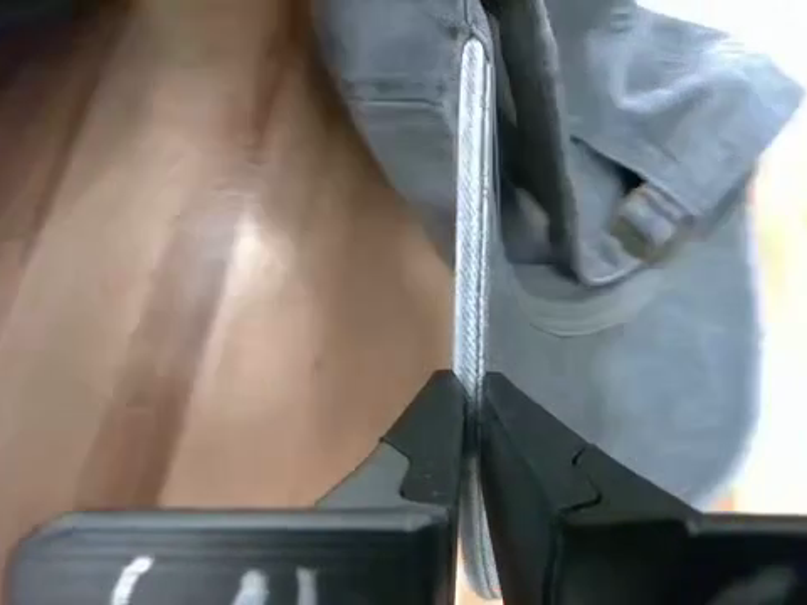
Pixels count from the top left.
gripper advance needed to reach the grey hat at column 607, row 283: 8 cm.
sideways move to the grey hat at column 607, row 283: Right: 5 cm.
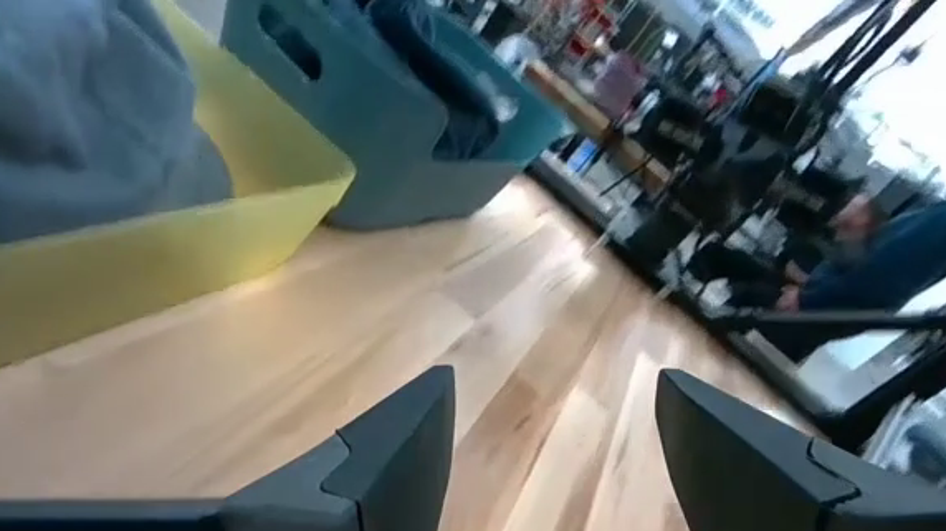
gripper advance needed to reach the yellow bin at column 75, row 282: 8 cm.
sideways move to the yellow bin: Left: 17 cm.
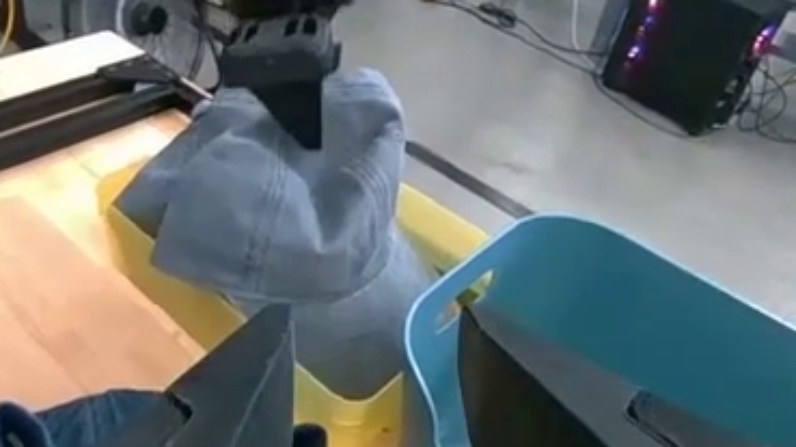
gripper advance needed to reach the yellow bin at column 445, row 238: 39 cm.
sideways move to the yellow bin at column 445, row 238: Right: 8 cm.
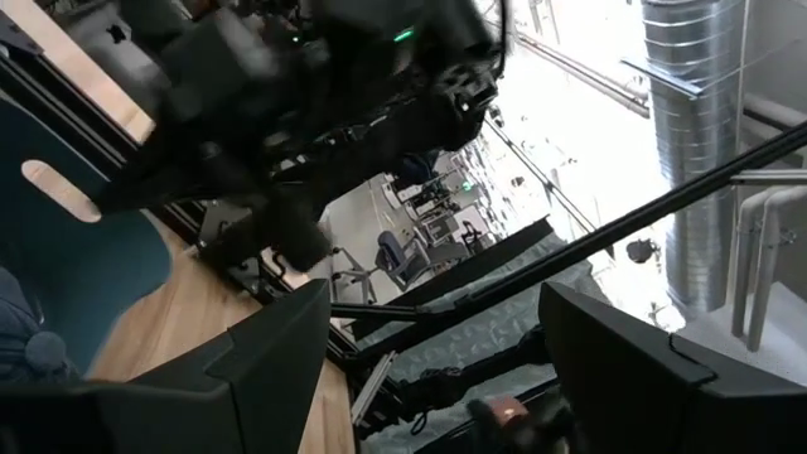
gripper advance needed to reach the blue hat: 7 cm.
sideways move to the blue hat: Left: 20 cm.
